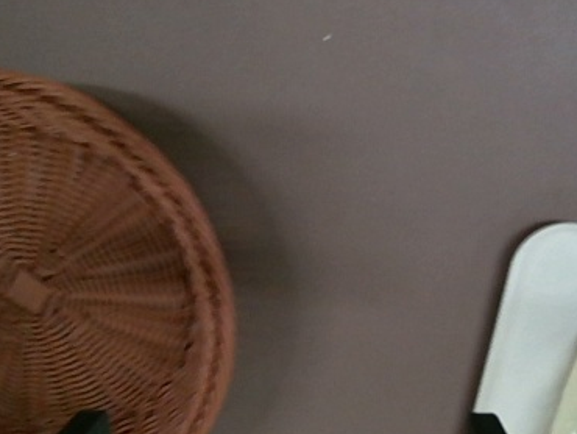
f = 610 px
Q: From the camera's point of view, is the basket located at column 7, row 297 or the surface at column 409, row 60 farther away?
A: The basket located at column 7, row 297
Q: What's the depth of the surface at column 504, row 156 in this frame, in centimetres?
A: 36.7 centimeters
Q: How far from the camera would you say the surface at column 482, row 30 is, in centimetres?
A: 35.1 centimeters
Q: Between the basket located at column 7, row 297 and the surface at column 334, row 405, what's the distance, in centimetres?
A: 23.6 centimeters
Q: The surface at column 482, row 30 is how far from the surface at column 504, row 156, in centimetres?
A: 7.7 centimeters
